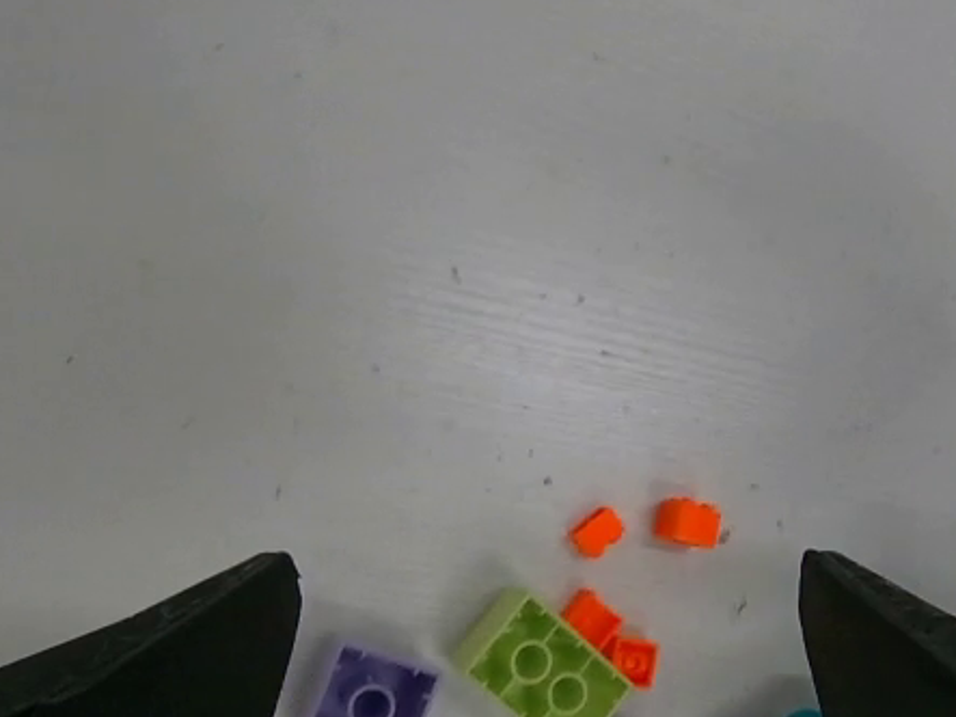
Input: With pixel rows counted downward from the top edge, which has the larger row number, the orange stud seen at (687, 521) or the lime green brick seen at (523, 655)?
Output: the lime green brick
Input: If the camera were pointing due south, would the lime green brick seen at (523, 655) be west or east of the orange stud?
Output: east
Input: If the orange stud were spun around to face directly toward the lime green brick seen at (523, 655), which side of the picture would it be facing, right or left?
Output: left
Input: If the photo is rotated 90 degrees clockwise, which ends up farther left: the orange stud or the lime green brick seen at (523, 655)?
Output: the lime green brick
